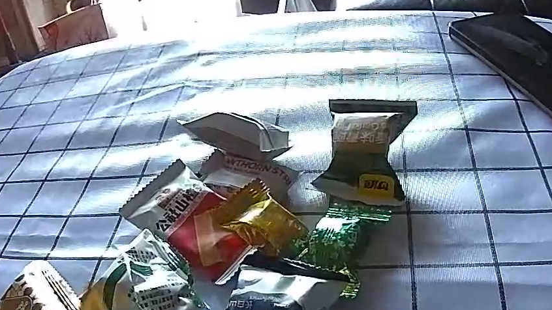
A string stretched from the red-white packet located at (173,205) to the gold candy located at (250,211) would measure 4.7 cm.
The span of the gold candy located at (250,211) from edge to edge is 2.4 cm.
The camera sees the gold candy located at (250,211) at a depth of 23.9 cm.
